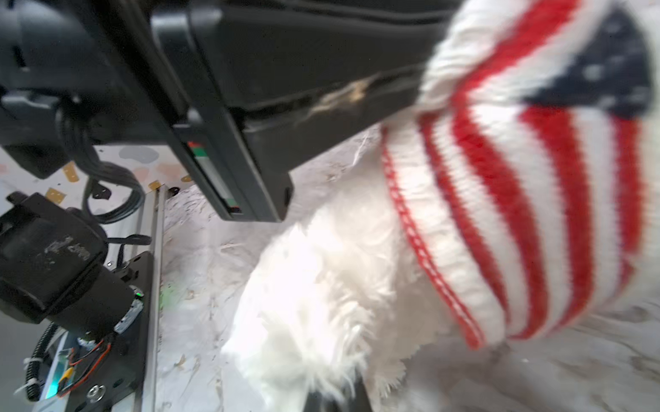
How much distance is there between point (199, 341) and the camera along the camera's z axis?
28.6 centimetres

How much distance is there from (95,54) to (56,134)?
3.4 cm

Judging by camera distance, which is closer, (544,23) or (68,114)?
(544,23)

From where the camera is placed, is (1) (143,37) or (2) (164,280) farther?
(2) (164,280)

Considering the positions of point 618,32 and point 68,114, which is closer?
point 618,32

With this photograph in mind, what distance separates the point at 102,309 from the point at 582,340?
0.42 m

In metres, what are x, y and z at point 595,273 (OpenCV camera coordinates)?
(0.077, 0.018, 0.081)

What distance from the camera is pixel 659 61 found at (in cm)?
6.5

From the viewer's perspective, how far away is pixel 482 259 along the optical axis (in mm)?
80

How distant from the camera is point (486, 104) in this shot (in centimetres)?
7.2

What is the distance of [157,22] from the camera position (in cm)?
6.3

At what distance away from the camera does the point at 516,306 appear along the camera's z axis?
88 mm

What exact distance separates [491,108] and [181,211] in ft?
1.68

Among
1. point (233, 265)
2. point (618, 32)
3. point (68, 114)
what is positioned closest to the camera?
point (618, 32)

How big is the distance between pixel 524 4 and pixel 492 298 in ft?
0.24

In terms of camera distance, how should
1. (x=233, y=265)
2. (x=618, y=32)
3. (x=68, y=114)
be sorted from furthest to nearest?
(x=233, y=265)
(x=68, y=114)
(x=618, y=32)

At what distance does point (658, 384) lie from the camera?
161 mm

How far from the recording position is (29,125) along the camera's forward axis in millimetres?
96

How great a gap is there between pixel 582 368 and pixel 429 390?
95 millimetres

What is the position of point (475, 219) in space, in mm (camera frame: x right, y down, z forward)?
(40, 3, 77)

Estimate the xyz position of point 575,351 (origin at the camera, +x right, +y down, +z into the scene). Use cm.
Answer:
(16.1, 9.0, 18.4)

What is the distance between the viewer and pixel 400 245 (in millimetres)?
94
